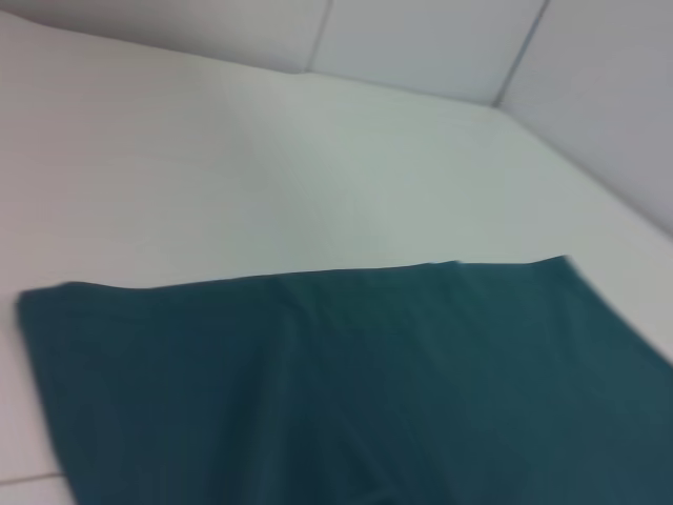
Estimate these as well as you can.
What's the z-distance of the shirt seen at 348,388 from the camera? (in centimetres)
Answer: approx. 40.1 centimetres
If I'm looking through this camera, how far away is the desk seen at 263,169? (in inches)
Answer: approx. 23.9 inches
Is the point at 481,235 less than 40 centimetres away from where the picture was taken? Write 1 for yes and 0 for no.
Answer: 0
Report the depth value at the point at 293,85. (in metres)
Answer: approx. 0.835 metres
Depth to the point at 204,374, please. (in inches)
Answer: approx. 14.5 inches
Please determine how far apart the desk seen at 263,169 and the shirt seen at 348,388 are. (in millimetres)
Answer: approx. 275 millimetres
